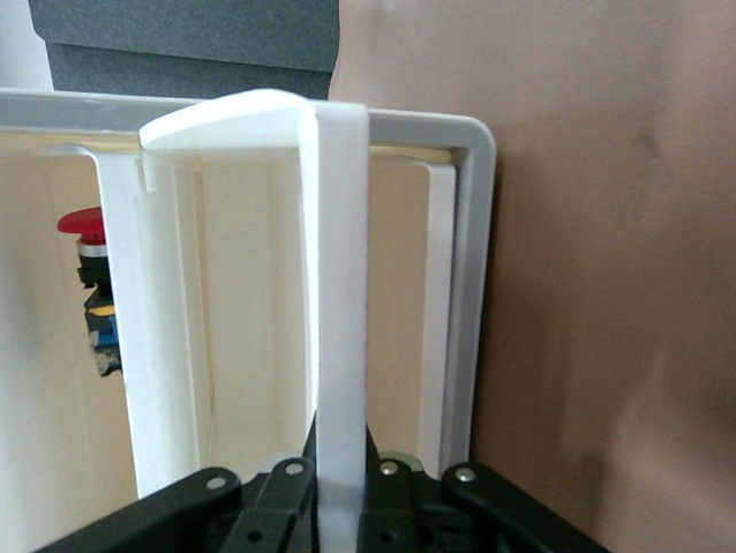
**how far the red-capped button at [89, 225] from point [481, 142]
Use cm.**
17.0

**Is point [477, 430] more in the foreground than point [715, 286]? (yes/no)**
No.

